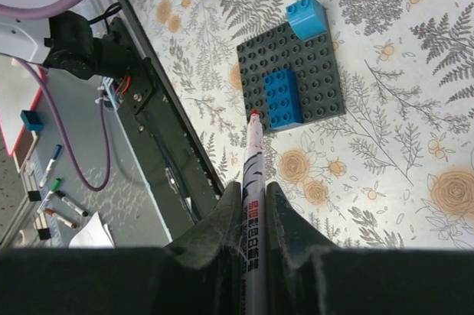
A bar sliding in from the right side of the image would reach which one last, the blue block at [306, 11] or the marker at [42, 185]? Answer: The marker.
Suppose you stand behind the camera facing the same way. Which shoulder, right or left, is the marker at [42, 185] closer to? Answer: Left.
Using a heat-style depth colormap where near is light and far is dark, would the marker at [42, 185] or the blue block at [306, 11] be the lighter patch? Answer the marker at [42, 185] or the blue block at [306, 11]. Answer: The blue block.
